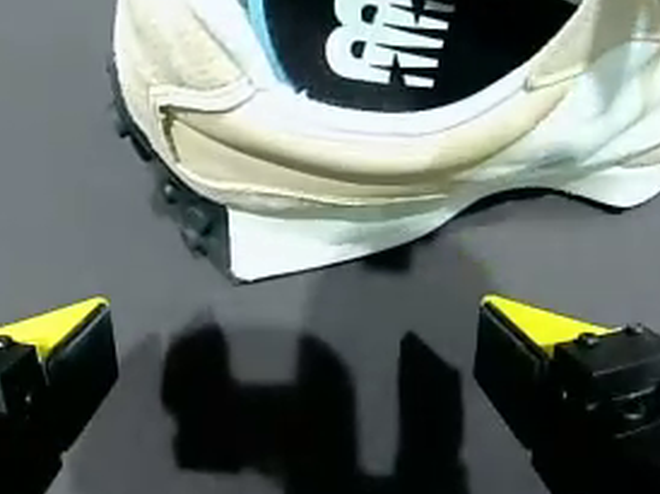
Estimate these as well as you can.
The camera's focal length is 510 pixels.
The real-world distance between pixel (432, 66) and pixel (256, 133) is approximately 5 cm.
Relative to the camera, the sneaker seen at (480, 136) sits at a depth of 11 cm.
In camera coordinates, pixel (576, 273) has a depth of 18 cm.
Pixel (514, 312) sits 10 cm from the camera.
